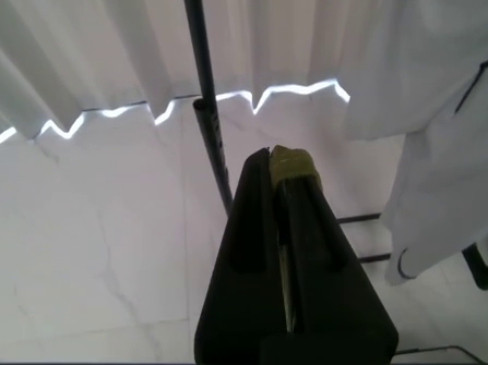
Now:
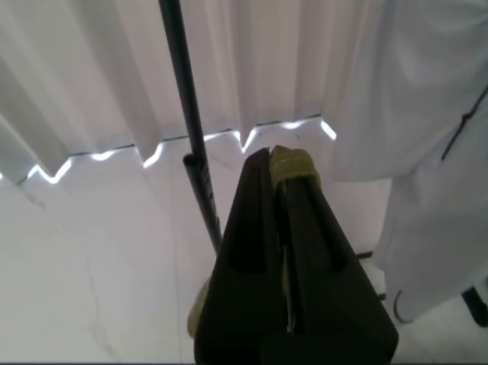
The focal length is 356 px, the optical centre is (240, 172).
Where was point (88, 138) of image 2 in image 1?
[100, 94]
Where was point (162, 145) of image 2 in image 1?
[173, 102]
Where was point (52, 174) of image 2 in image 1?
[66, 129]
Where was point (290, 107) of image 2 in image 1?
[305, 71]
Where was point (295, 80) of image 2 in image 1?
[310, 39]
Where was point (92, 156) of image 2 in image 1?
[104, 112]
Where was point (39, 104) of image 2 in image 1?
[52, 57]
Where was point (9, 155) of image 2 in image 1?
[22, 109]
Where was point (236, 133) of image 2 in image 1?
[248, 94]
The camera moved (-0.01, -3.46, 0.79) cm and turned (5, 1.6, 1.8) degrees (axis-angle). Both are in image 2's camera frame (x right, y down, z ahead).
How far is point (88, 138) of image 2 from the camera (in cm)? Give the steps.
Same point in image 1: (100, 94)
Lens distortion: small
Without the rotation = (100, 94) rotated by (-5, -1.6, -1.8) degrees = (89, 130)
Shift in y = 130 - 138 = -8 px, too small to triangulate
Depth by eye ~ 145.6 cm
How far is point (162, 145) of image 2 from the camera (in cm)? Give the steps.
Same point in image 1: (173, 102)
Lens distortion: small
Without the rotation = (173, 102) rotated by (-5, -1.6, -1.8) degrees = (162, 136)
Shift in y = 136 - 145 = -9 px, too small to triangulate
Depth by eye ~ 154.6 cm
